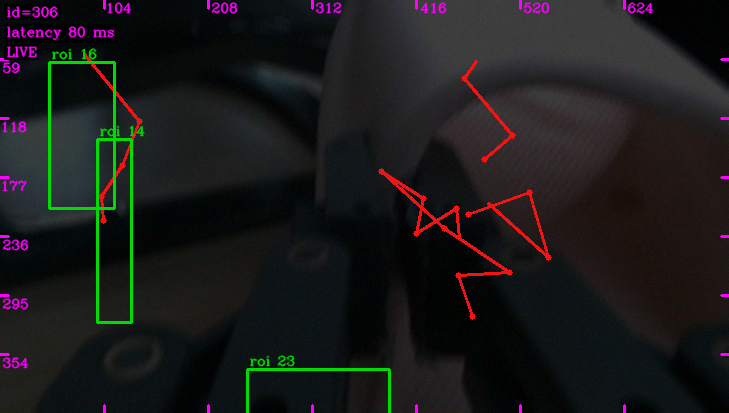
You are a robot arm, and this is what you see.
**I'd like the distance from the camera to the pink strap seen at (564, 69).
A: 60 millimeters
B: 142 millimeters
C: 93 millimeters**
C

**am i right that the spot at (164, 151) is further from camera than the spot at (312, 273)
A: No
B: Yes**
B

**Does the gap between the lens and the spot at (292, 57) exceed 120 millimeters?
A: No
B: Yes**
B

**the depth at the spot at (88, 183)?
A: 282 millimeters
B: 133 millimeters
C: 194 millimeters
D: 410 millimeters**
A

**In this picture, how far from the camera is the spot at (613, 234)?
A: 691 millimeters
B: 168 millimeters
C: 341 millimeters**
B

